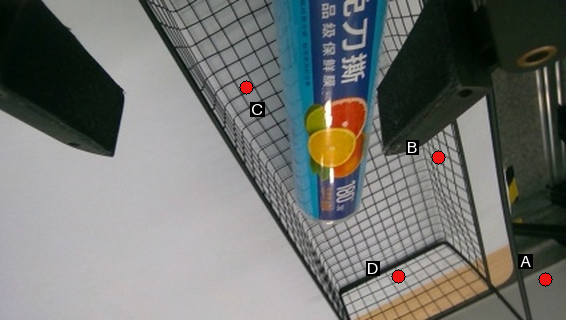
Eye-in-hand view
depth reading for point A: 120.8 centimeters
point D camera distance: 35.3 centimeters
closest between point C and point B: Point C
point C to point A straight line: 158.8 centimeters
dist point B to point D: 15.9 centimeters
